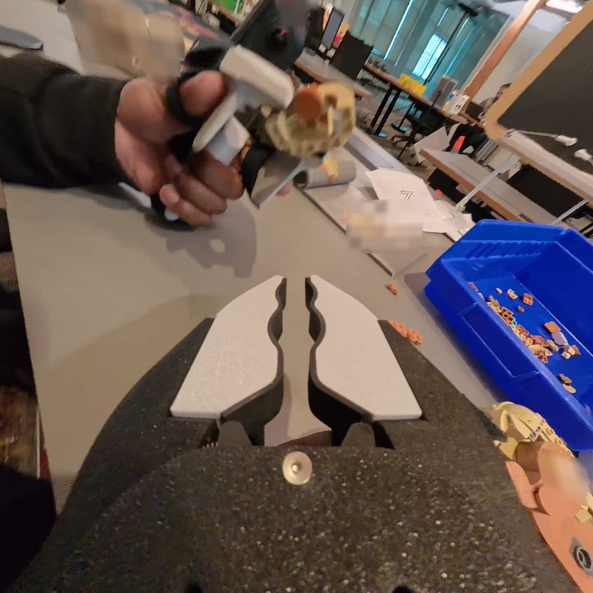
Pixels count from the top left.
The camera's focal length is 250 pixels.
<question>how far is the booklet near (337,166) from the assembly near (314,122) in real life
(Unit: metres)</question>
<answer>0.285 metres or so.</answer>
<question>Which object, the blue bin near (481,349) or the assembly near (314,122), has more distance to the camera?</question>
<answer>My answer is the blue bin.</answer>
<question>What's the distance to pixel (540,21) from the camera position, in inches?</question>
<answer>176.9 inches from the camera.</answer>
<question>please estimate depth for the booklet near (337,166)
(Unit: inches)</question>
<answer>I'd say 15.7 inches.</answer>
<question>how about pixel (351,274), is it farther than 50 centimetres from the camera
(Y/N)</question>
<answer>N</answer>
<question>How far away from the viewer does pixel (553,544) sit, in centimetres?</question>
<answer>Around 16.2 centimetres.</answer>
